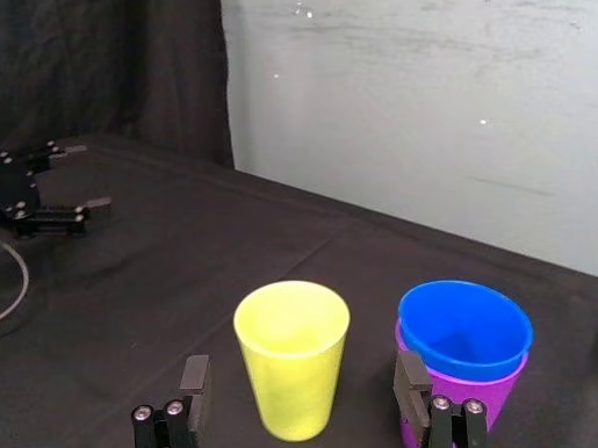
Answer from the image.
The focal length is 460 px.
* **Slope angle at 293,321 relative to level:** 82 degrees
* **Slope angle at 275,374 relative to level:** 81 degrees
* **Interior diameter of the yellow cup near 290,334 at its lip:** 58 mm
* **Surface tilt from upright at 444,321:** 6 degrees
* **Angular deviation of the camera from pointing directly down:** 61 degrees
